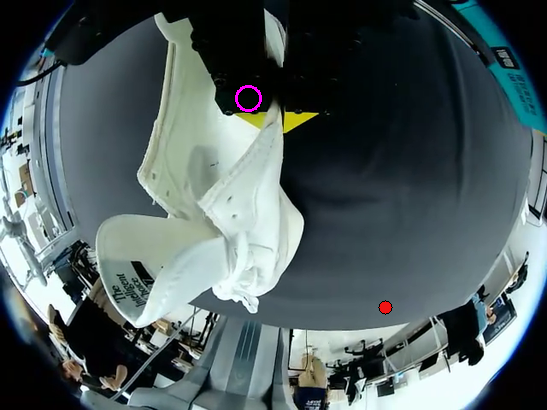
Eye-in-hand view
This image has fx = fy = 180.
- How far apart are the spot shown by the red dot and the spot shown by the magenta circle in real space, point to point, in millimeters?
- Approximately 438 millimetres
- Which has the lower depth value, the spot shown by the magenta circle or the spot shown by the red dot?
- The spot shown by the magenta circle
